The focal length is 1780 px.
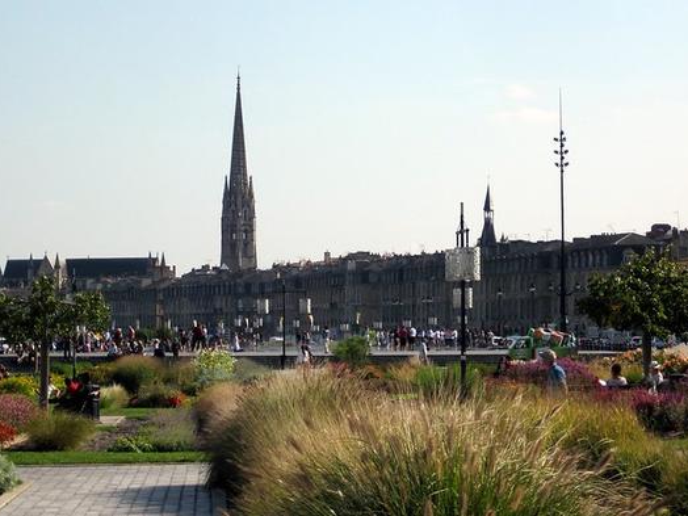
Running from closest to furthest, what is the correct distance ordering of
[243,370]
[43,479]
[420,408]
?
[420,408] < [43,479] < [243,370]

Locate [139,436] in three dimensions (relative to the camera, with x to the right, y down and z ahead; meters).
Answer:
(-3.09, 2.71, 26.98)

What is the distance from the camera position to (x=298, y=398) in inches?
642

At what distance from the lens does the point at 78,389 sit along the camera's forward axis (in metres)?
32.4

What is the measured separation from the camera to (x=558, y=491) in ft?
28.2

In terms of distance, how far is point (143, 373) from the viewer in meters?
47.1

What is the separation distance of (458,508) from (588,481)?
841 mm

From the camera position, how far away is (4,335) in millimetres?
37593

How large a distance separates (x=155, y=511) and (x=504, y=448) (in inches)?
332

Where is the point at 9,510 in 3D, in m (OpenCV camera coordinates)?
(-3.21, 2.42, 17.12)

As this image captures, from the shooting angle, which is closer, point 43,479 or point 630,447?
point 630,447

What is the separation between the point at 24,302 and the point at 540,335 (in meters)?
13.7

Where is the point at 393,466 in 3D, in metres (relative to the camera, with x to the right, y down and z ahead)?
(0.24, 1.03, 8.76)

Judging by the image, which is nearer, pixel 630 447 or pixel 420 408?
pixel 420 408

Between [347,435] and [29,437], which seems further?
[29,437]

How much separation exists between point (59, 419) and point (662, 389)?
999 centimetres

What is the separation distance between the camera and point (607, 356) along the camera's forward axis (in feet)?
164

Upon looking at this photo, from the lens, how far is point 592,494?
8.95 m

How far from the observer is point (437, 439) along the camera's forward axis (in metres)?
8.85

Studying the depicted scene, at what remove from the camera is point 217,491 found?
722 inches

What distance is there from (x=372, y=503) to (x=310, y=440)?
1844mm

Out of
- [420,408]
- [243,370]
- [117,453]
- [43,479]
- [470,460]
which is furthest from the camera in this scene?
[243,370]

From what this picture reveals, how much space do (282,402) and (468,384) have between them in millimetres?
4950
